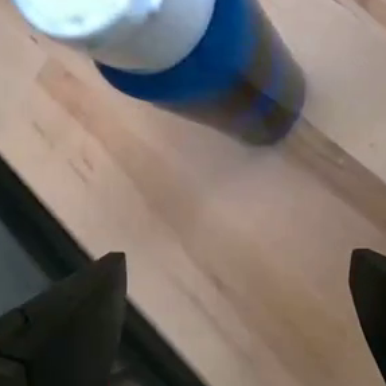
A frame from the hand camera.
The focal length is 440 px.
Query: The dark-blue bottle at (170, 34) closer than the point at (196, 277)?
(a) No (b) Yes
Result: b
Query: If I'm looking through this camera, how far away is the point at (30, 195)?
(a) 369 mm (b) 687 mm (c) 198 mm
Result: c
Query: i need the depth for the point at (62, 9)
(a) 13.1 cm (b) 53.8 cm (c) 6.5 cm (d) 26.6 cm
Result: c
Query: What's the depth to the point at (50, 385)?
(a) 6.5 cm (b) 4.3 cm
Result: a
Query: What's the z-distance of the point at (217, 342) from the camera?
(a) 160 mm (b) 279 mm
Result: a
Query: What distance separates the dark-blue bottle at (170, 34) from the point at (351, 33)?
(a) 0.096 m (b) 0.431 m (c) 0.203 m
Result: a
